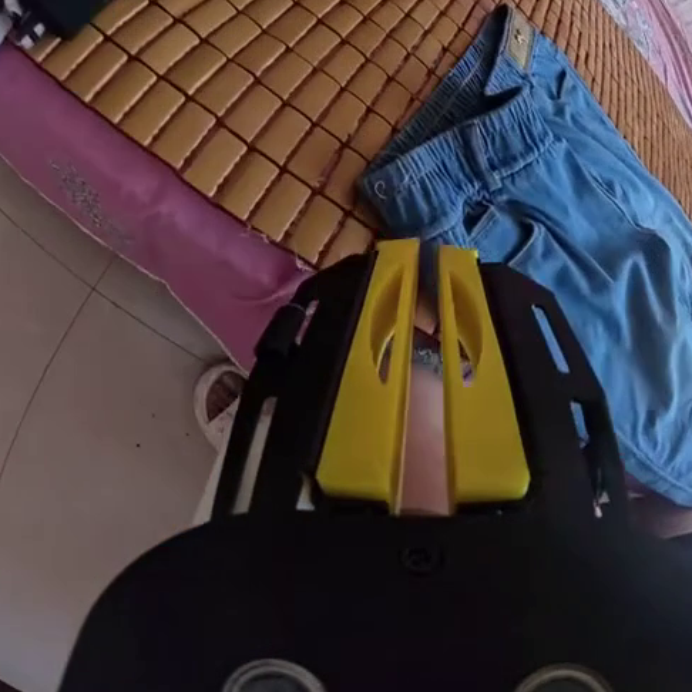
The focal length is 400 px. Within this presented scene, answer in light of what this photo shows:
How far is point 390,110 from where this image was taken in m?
0.303

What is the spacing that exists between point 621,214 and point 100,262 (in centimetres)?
90.1

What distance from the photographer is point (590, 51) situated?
495mm

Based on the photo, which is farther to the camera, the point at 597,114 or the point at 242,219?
the point at 597,114

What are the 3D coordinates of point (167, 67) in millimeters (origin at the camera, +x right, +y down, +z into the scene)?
(-140, -185, 230)

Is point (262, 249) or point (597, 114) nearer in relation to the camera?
point (262, 249)

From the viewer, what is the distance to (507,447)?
0.069 metres

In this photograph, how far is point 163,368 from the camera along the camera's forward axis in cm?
78.7

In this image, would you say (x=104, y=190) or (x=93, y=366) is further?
(x=93, y=366)

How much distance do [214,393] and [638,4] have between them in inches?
68.11

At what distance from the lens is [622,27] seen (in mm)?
633

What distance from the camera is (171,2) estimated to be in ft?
0.738

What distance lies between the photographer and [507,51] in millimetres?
340

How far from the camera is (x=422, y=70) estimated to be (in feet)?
1.048

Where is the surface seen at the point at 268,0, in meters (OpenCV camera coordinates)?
(-0.084, -0.282, 0.257)

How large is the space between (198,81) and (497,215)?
0.263 meters

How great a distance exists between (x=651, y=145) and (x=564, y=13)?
337mm

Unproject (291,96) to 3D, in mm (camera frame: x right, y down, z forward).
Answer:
(-50, -185, 268)

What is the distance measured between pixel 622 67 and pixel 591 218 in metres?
0.591

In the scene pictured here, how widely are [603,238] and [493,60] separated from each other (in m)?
0.241

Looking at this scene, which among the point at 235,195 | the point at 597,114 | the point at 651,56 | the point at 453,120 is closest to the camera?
the point at 235,195

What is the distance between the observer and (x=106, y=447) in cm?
73.6

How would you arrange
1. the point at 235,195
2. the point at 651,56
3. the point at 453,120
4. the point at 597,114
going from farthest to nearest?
1. the point at 651,56
2. the point at 597,114
3. the point at 453,120
4. the point at 235,195
